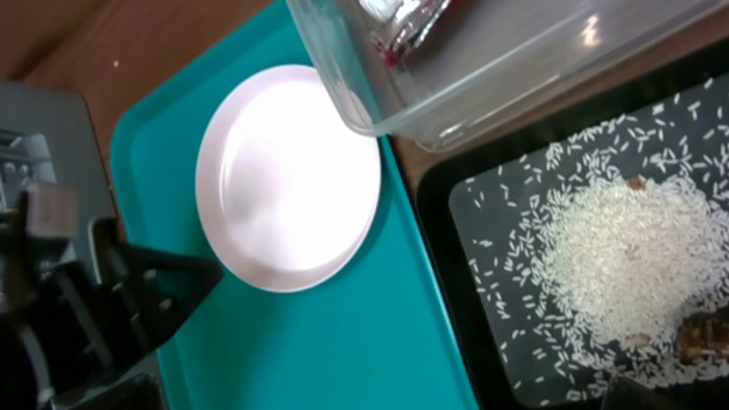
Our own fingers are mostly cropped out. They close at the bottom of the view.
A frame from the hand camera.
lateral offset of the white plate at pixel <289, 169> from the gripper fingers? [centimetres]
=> 8.0 centimetres to the left
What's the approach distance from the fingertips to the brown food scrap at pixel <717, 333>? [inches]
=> 5.5 inches
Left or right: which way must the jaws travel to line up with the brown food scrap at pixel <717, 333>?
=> Right
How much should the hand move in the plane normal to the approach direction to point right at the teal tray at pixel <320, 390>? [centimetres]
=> 5.2 centimetres to the left, 21.1 centimetres down
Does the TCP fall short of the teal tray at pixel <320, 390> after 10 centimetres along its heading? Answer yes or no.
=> Yes
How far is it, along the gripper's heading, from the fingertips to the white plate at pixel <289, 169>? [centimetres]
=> 30.9 centimetres
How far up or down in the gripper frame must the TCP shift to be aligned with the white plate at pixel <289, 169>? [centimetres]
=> 4.4 centimetres down
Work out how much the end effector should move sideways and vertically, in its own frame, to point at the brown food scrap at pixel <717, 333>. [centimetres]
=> 19.0 centimetres to the right, 8.7 centimetres down
